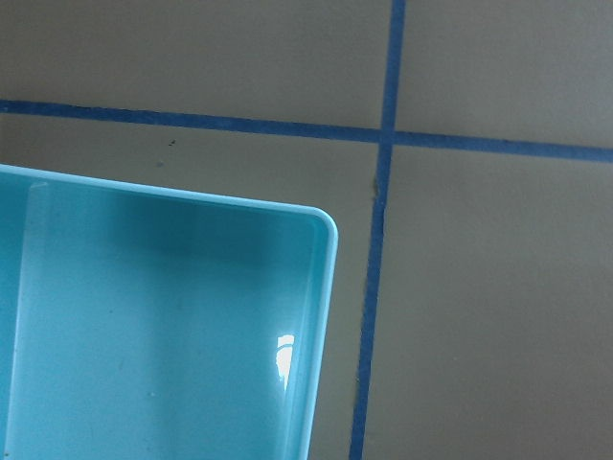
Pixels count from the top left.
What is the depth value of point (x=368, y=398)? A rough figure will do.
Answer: 34 cm
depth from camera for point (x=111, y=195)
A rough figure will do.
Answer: 34 cm
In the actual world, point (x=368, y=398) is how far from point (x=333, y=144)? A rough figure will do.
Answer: 20 cm
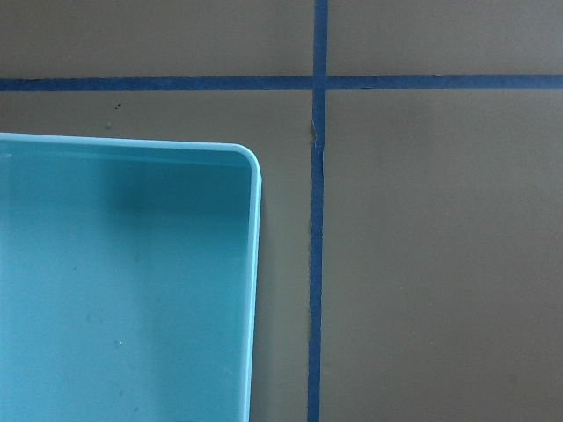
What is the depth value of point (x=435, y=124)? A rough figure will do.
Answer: 31 cm
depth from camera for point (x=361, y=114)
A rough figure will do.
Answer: 32 cm
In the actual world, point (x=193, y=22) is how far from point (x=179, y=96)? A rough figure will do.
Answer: 6 cm
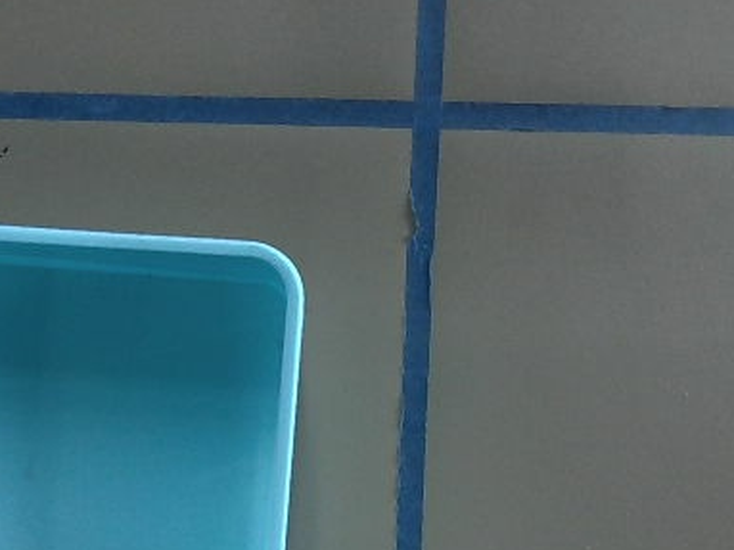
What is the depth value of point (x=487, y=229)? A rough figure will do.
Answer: 34 cm
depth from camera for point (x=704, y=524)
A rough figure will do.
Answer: 33 cm
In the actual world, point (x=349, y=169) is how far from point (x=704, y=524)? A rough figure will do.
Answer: 19 cm
